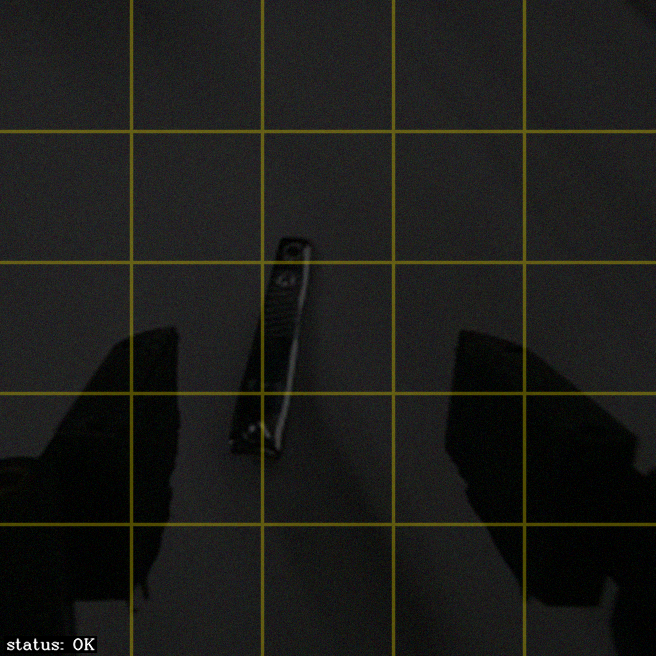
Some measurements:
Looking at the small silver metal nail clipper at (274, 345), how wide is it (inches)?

roughly 0.4 inches

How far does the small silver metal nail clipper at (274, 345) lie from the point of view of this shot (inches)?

roughly 5.6 inches

